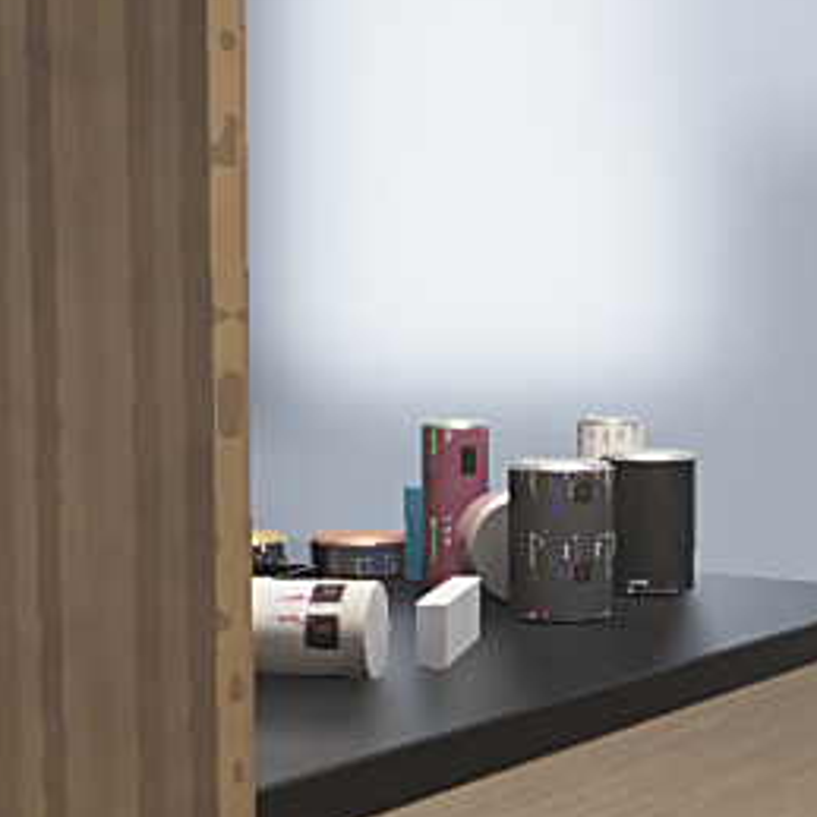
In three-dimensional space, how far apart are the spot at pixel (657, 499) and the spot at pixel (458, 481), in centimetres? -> 15.3
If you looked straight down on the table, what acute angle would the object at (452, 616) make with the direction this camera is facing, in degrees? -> 12
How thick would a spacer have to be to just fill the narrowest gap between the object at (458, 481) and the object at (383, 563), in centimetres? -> 6.1
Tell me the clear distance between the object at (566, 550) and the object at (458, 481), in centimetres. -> 9.7
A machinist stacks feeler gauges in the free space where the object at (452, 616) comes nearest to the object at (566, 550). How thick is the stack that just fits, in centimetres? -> 6.3
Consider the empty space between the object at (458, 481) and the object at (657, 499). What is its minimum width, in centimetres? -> 8.6
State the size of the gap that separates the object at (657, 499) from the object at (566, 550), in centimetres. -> 7.6
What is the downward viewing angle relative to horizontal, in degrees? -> 1
